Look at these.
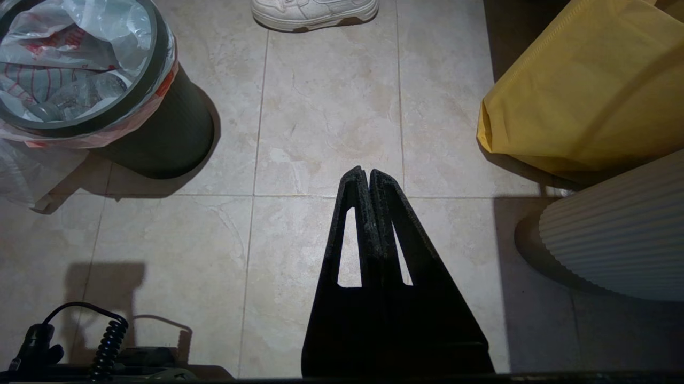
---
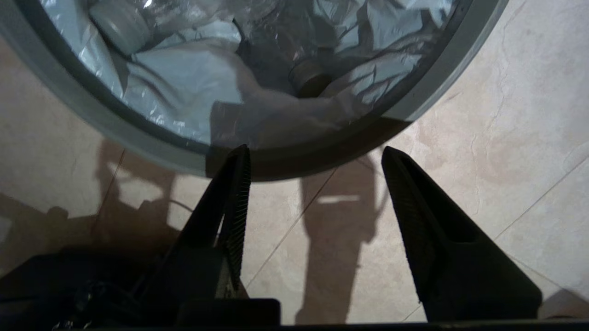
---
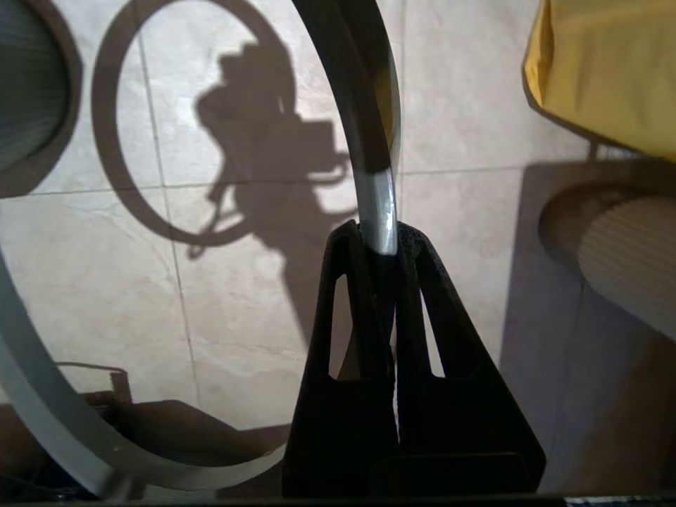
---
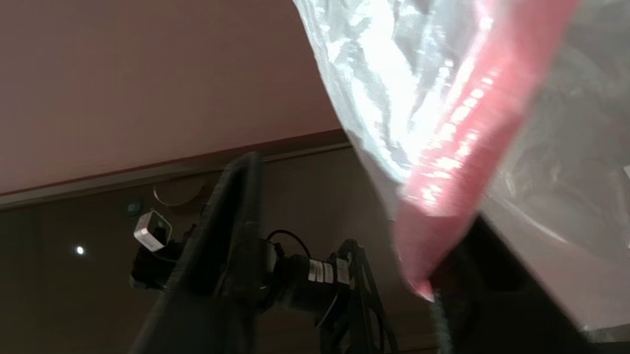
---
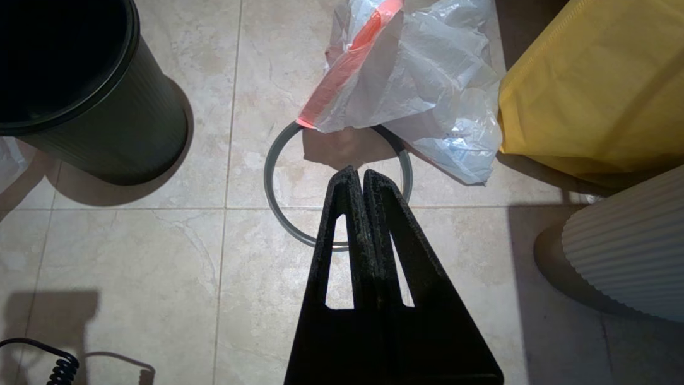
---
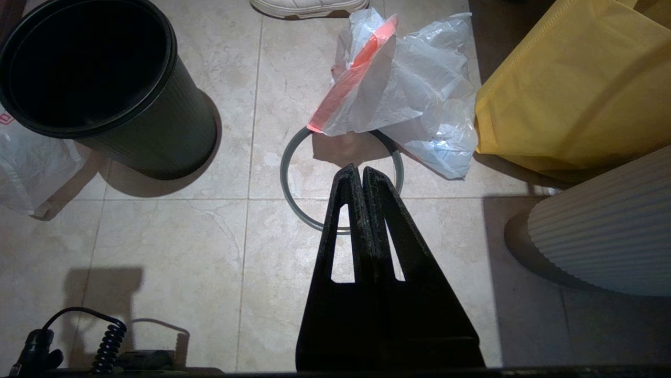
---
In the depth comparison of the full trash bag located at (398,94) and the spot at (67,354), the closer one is the full trash bag located at (398,94).
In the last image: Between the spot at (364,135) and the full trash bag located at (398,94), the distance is 212 millimeters.
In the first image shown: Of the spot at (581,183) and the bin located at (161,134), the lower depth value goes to the bin located at (161,134).
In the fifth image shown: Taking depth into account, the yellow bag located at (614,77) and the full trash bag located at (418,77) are 230 millimeters apart.
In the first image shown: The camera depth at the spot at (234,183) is 711 millimeters.
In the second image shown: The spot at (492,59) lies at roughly 396 millimeters from the camera.
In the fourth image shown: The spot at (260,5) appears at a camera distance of 534 millimeters.
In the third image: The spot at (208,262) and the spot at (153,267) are 71 millimeters apart.
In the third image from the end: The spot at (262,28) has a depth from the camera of 551 millimeters.
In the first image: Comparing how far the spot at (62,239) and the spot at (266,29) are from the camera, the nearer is the spot at (62,239).
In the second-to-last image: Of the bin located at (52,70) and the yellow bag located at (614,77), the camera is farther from the bin.
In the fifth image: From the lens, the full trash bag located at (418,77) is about 542 millimeters away.
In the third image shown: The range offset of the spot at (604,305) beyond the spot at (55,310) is 149 millimeters.
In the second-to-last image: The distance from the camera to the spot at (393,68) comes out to 484 millimeters.
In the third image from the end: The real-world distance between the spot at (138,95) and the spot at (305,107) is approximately 246 millimeters.
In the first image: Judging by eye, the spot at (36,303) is 648 millimeters from the camera.
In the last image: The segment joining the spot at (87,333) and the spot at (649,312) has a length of 1067 millimeters.
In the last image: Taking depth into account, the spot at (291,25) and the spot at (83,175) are 576 millimeters apart.
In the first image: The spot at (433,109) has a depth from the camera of 750 millimeters.
